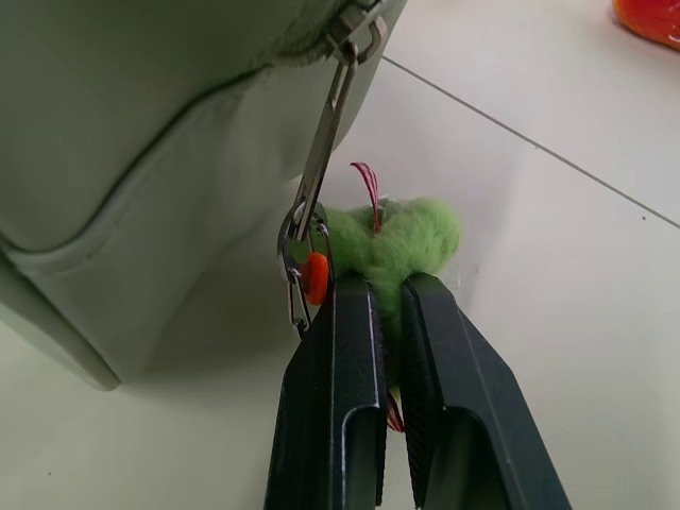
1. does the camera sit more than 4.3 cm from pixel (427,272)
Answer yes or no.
Yes
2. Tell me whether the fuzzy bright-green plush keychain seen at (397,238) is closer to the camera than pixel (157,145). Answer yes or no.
No
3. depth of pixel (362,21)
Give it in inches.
It's about 2.9 in away.
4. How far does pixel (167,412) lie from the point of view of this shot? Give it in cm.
Looks like 10.0 cm.
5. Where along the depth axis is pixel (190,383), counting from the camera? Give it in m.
Maybe 0.104 m.
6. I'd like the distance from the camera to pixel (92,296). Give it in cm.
Approximately 7.4 cm.
